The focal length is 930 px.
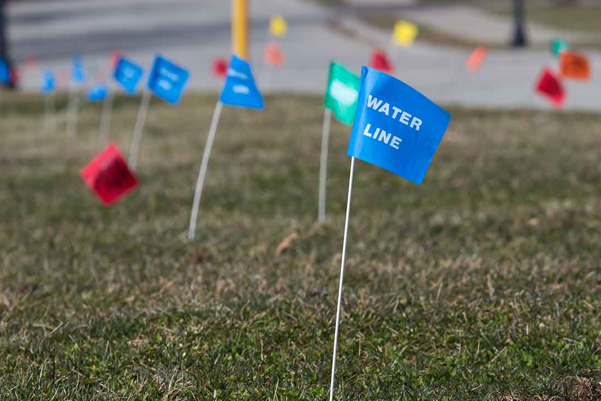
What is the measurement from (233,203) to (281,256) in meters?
1.88

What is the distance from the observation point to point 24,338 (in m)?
4.06

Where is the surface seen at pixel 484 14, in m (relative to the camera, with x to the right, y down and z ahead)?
(6.17, -6.24, 31.41)

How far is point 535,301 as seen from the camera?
4351 millimetres

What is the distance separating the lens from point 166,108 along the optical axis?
14.1 m

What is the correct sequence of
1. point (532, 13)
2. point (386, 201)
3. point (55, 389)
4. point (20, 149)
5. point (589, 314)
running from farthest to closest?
1. point (532, 13)
2. point (20, 149)
3. point (386, 201)
4. point (589, 314)
5. point (55, 389)

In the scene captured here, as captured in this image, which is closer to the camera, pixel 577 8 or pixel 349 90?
pixel 349 90

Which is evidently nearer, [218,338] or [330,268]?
[218,338]

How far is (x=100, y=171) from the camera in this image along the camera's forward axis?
5711 mm

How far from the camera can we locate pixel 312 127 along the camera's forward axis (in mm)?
11422

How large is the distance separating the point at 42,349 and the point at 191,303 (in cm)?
73

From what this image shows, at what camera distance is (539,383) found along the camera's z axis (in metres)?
3.54

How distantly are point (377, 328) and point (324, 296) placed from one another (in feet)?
1.60

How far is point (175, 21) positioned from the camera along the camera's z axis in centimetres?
3083

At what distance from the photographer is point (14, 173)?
8944 millimetres

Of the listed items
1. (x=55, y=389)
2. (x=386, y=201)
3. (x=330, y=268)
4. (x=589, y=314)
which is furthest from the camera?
(x=386, y=201)

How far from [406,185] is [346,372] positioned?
422cm

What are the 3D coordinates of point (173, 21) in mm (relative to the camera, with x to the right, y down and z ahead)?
(-4198, -5939, 30922)

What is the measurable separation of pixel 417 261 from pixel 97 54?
19450 millimetres

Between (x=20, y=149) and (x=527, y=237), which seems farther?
(x=20, y=149)

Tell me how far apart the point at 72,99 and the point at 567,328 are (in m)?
12.2

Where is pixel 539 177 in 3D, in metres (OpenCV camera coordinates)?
(2.00, -0.19, 7.82)

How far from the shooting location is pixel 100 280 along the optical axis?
199 inches
